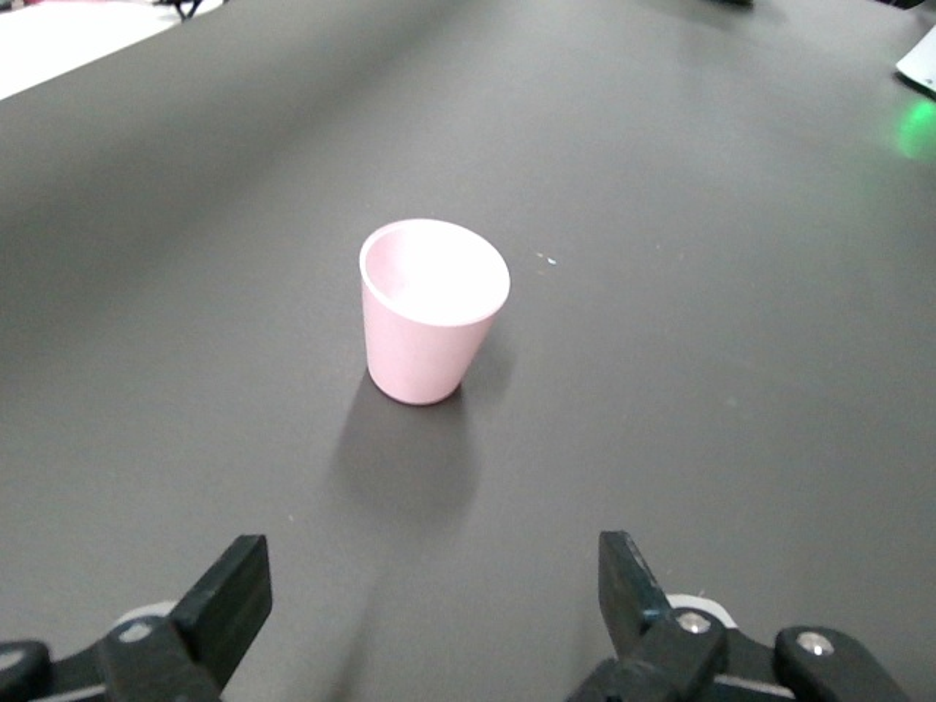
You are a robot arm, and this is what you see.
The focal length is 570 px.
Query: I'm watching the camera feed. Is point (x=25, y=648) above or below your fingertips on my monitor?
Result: In the shot, point (x=25, y=648) is below the fingertips.
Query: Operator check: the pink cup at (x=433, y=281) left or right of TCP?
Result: Easy: left.
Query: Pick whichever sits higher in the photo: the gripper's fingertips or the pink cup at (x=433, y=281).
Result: The pink cup at (x=433, y=281) is higher in the photo.
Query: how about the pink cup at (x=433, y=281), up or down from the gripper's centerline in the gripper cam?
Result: In the picture, up.
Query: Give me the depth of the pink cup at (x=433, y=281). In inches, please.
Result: That's 12.7 in.
